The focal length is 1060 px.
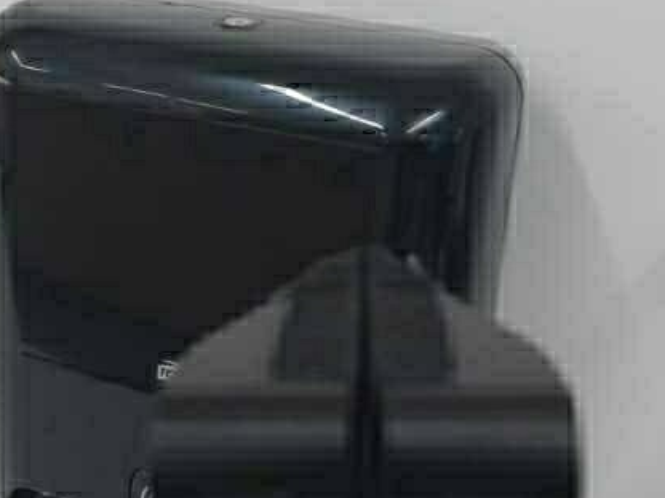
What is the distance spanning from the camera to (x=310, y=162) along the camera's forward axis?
1.720 ft

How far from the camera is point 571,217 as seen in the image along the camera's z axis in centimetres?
67.2

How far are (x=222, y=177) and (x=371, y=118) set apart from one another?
0.279 feet

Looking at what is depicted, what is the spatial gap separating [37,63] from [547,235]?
329 millimetres

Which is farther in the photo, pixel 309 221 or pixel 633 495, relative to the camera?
pixel 633 495

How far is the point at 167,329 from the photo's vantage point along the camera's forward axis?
0.582m

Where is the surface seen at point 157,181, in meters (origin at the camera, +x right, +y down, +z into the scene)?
(-0.092, -0.036, 0.558)

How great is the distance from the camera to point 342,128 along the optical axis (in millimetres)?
516

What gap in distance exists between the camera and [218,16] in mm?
601

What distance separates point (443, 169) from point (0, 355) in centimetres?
29.9

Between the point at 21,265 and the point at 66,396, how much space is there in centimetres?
8.1

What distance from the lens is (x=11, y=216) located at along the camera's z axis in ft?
1.983

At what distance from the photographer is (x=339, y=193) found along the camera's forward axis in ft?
1.721

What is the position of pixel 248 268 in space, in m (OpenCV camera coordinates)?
(-0.044, 0.010, 0.554)

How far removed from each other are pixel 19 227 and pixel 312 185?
0.183 metres

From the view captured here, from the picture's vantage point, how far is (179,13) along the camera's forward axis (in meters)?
0.598

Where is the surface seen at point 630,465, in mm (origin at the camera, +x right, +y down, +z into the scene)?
(203, 148, 714)

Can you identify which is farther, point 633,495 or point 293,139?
point 633,495

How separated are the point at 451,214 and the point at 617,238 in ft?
0.594

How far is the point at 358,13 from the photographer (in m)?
0.670
